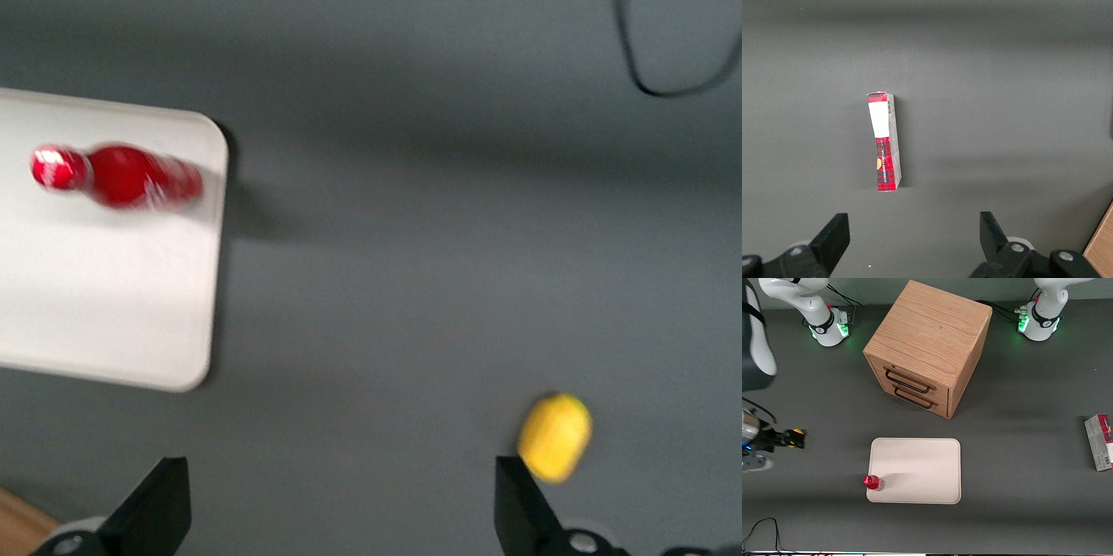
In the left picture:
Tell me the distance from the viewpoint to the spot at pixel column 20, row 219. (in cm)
The spot at pixel column 20, row 219 sits about 50.2 cm away.
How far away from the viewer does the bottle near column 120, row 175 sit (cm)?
About 36.4 cm.
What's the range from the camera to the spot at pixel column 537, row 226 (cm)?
Around 49.3 cm.
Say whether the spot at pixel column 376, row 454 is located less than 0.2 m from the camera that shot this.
no
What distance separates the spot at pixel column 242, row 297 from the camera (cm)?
Its depth is about 50.6 cm.
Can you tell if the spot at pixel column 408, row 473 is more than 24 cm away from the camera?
yes
